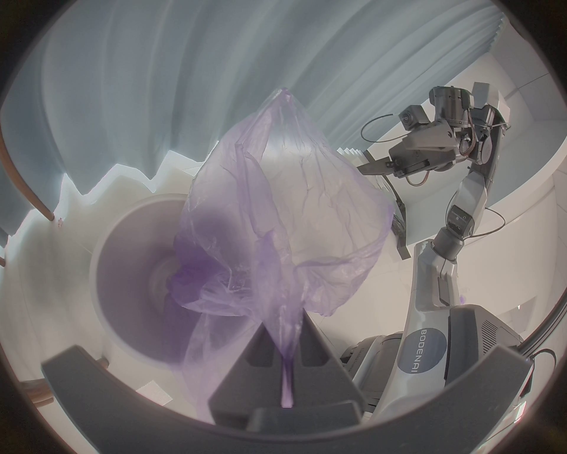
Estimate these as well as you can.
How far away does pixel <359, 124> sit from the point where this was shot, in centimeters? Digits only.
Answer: 101
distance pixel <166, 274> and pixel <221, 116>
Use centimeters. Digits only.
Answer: 47
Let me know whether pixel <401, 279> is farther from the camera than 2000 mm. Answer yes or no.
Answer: No.
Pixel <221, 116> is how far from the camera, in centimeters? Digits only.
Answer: 38
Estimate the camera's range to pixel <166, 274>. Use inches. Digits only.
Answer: 13
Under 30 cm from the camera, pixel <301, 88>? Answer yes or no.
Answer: No.
